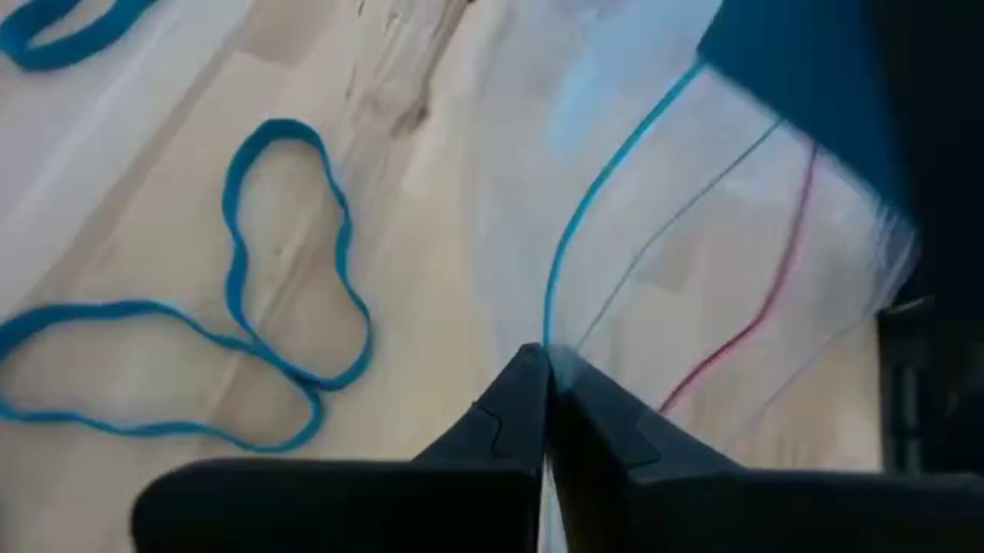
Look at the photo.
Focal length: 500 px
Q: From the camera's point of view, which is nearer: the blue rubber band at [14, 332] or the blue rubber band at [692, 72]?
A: I'd say the blue rubber band at [14, 332].
